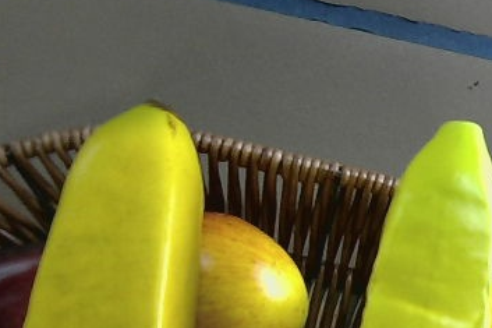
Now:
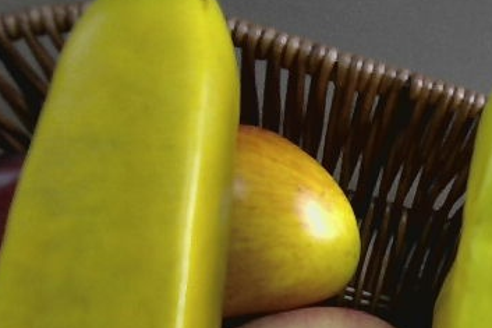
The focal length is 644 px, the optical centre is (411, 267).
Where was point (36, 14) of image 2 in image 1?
[47, 138]
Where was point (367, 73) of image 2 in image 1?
[306, 167]
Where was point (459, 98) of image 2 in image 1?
[379, 182]
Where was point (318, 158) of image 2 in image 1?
[274, 234]
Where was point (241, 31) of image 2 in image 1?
[206, 141]
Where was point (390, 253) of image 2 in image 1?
[340, 306]
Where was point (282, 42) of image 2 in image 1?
[238, 148]
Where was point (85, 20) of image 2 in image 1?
[85, 149]
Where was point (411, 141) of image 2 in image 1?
[347, 217]
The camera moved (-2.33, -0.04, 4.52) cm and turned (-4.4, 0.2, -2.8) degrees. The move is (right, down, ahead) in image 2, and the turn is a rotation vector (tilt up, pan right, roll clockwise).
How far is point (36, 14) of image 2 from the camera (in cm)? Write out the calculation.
Match in image 1: (47, 138)
Lens distortion: small
Corrected for the turn = (47, 138) rotated by (4.4, -0.2, 2.8) degrees = (45, 67)
Shift in y = 67 − 14 = 53 px
Pixels from centre = 67 − 267 = -200 px
Depth = (focal length × move down − pixels from centre × move ahead) / shift = (644 × (-0.04) − (-200) × 4.52) / 53 = (-25.76 − (-904)) / 53 = 878.24 / 53 = 16.6 cm
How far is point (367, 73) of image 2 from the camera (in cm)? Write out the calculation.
Match in image 1: (306, 167)
Lens distortion: small
Corrected for the turn = (306, 167) rotated by (4.4, -0.2, 2.8) degrees = (308, 110)
Shift in x = 308 − 367 = -59 px
Pixels from centre = 308 − 411 = -103 px
Depth = (focal length × move right − pixels from centre × move ahead) / shift = (644 × (-2.33) − (-103) × 4.52) / (-59) = (-1500.52 − (-465.56)) / (-59) = -1034.96 / (-59) = 17.5 cm
